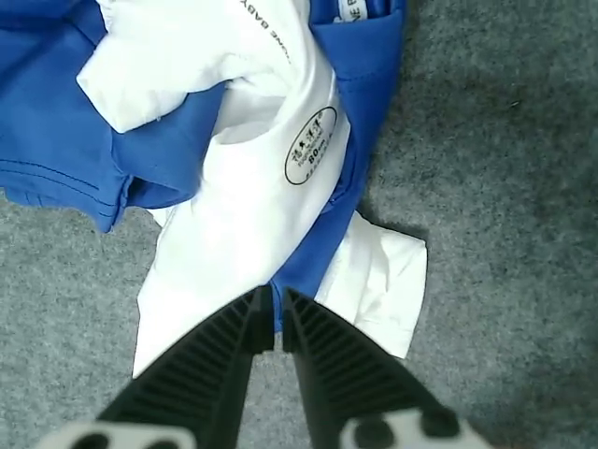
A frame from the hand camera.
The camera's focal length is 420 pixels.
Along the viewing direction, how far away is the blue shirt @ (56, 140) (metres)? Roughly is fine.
0.21 metres

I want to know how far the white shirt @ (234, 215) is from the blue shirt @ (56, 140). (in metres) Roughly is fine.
0.11 metres

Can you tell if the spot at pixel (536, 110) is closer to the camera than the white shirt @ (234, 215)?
no

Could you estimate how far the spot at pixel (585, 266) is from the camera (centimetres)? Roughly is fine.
22 centimetres

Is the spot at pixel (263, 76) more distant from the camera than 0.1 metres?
yes

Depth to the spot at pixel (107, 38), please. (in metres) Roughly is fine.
0.15 metres

